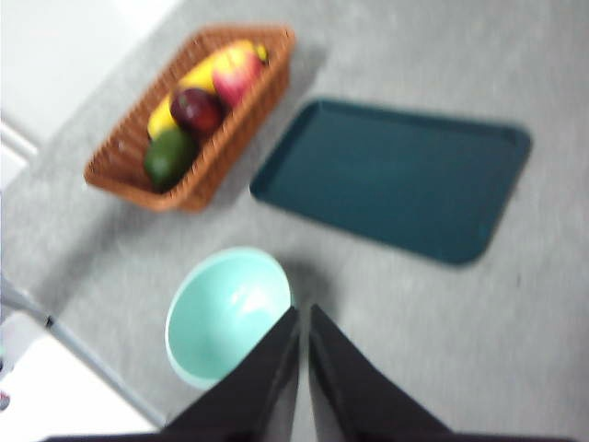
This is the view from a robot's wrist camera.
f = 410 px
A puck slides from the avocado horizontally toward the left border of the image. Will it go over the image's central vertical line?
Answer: No
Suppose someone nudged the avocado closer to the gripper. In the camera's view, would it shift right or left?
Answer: Right
